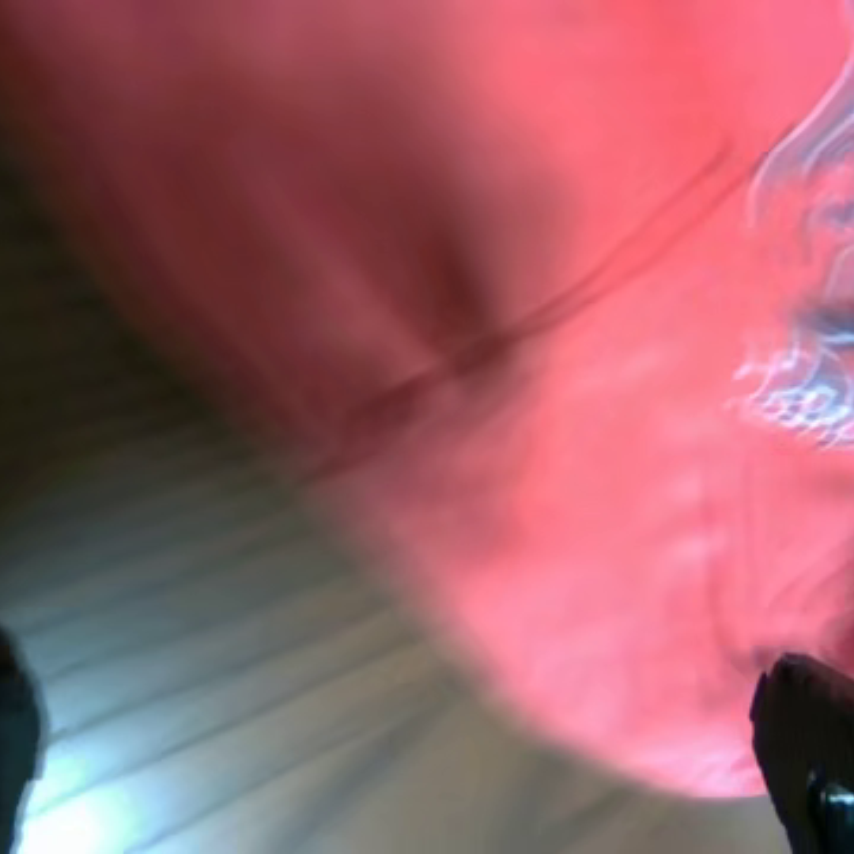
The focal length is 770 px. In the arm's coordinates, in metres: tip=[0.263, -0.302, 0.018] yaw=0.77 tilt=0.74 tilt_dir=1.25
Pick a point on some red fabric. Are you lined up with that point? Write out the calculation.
Red fabric: pixel (655, 281)
Going straight down, the gripper lands at: (265, 626)
Gap right in the picture ≈ 0.094 m
Gap up in the picture ≈ 0.055 m
Picture right, in the arm's axes = (cos(yaw), sin(yaw)) = (cos(0.77), sin(0.77)) = (0.718, 0.696)
Picture up, in the arm's axes = (-sin(yaw), cos(yaw)) = (-0.696, 0.718)
Move = gap right · picture right + gap up · picture up = 0.094 · (0.718, 0.696) + 0.055 · (-0.696, 0.718) = (0.029, 0.105) m
Goal = tip + move = (0.263, -0.302) + (0.029, 0.105) = (0.292, -0.197) m
Length of the move = √(0.029² + 0.105²) = 0.109 m
Lined up (within 0.02 m)? 0.109 ≥ 0.02, so no
